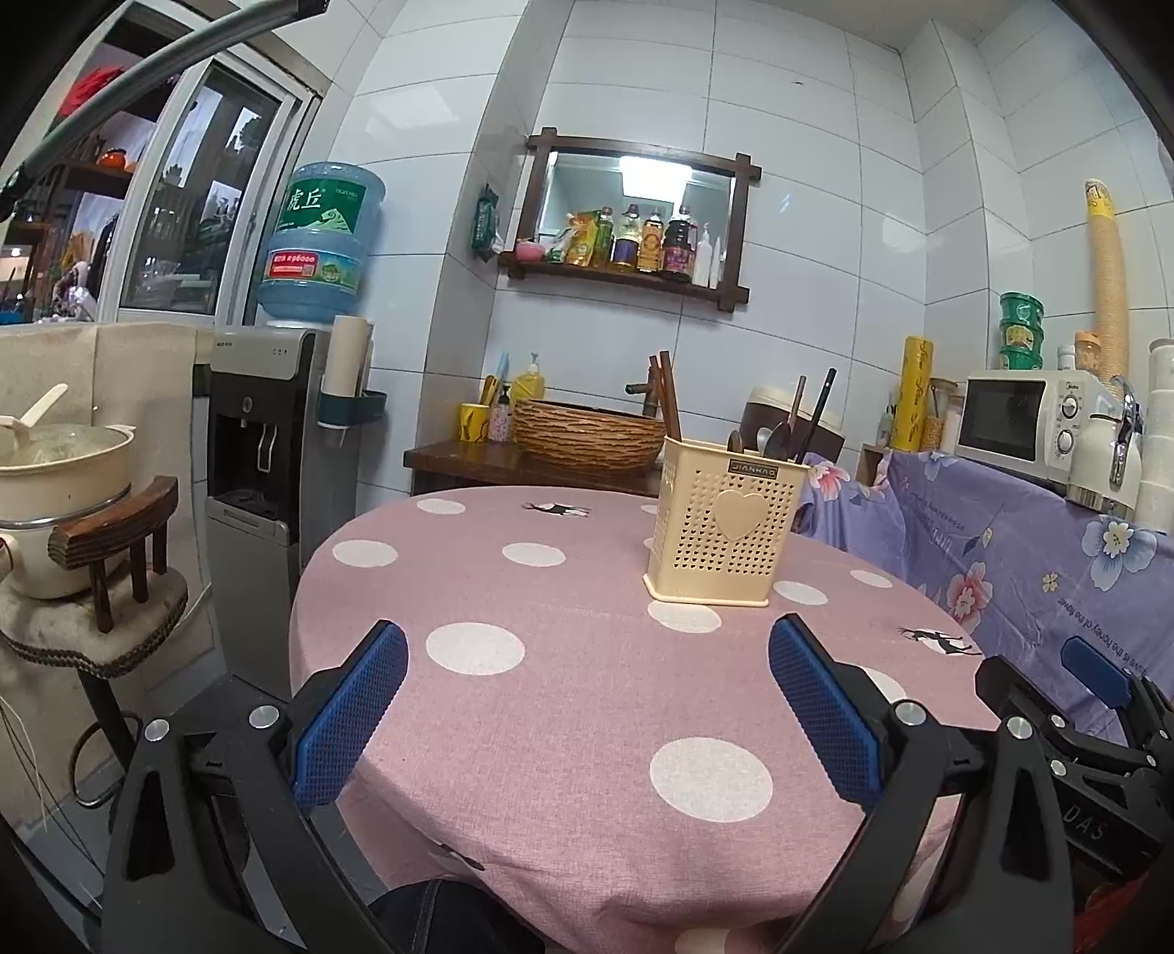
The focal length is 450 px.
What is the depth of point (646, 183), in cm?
122.7
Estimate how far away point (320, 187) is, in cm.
68.9
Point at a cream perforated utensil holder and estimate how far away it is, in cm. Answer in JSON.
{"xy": [723, 508], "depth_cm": 41.3}
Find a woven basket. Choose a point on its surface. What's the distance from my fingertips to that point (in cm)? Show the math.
Where the fingertips would meet: pixel (587, 609), depth ≈ 13.1 cm
Woven basket: pixel (580, 439), depth ≈ 97.1 cm
Forward = object depth − fingertip depth = 97.1 − 13.1 = 84.0 cm
Right of the fingertips ≈ -1.7 cm
Down from the fingertips ≈ -15.0 cm
Straight-line distance = √(forward² + right² + down²) = √(84.0² + (-1.7)² + (-15.0)²) = 85.3 cm
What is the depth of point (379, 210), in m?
0.89
